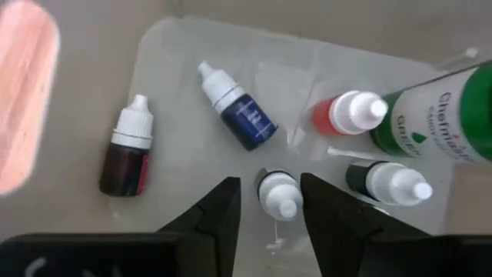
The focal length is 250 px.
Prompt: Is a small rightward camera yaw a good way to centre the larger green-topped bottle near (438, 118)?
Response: Yes

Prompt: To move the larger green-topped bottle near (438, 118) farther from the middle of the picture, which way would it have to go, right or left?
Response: Right

